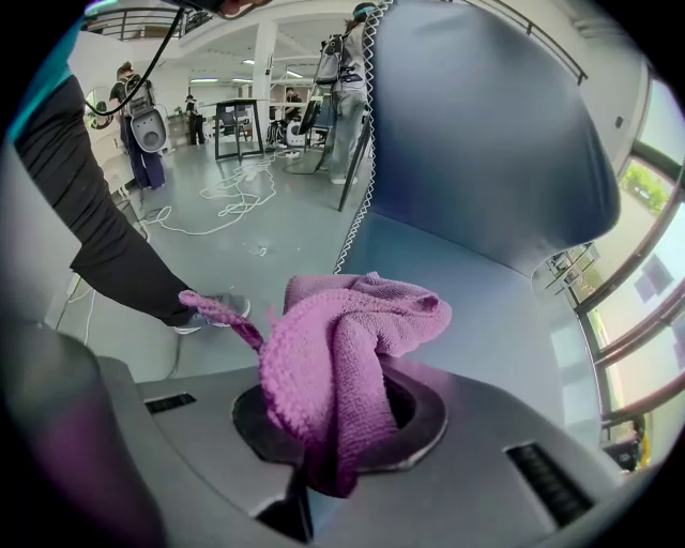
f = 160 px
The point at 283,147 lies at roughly 220.5 cm from the camera.
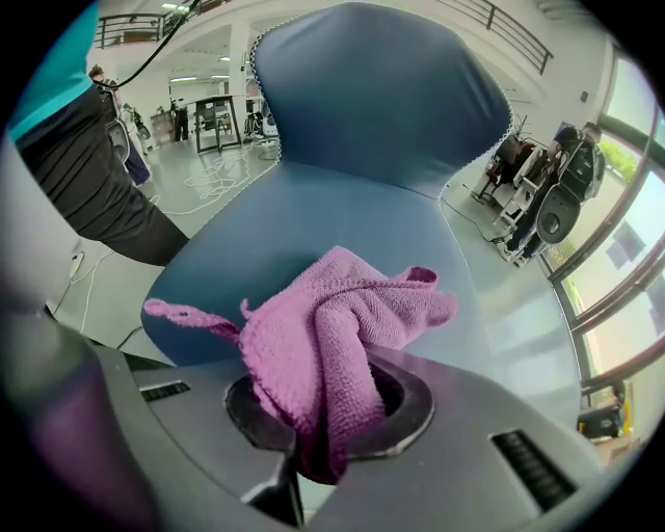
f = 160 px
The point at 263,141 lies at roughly 196.8 cm from the camera.
